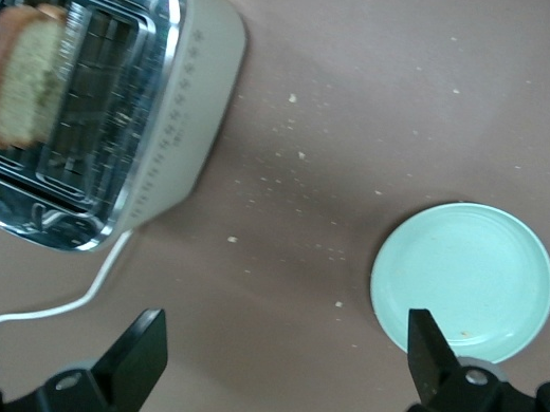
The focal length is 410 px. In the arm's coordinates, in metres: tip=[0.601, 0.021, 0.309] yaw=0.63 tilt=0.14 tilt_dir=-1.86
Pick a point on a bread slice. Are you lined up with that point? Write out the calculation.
Bread slice: pixel (18, 75)
Going straight down, the gripper lands at: (335, 169)
Gap right in the picture ≈ -0.198 m
Gap up in the picture ≈ 0.106 m
Picture right, in the arm's axes = (cos(yaw), sin(yaw)) = (cos(0.63), sin(0.63)) = (0.808, 0.589)
Picture up, in the arm's axes = (-sin(yaw), cos(yaw)) = (-0.589, 0.808)
Move = gap right × picture right + gap up × picture up = -0.198 × (0.808, 0.589) + 0.106 × (-0.589, 0.808) = (-0.222, -0.031) m
Target = tip + move = (0.601, 0.021) + (-0.222, -0.031) = (0.379, -0.010) m
Length of the move = √((-0.222)² + (-0.031)²) = 0.224 m
Lined up (within 0.02 m)? 0.224 ≥ 0.02, so no
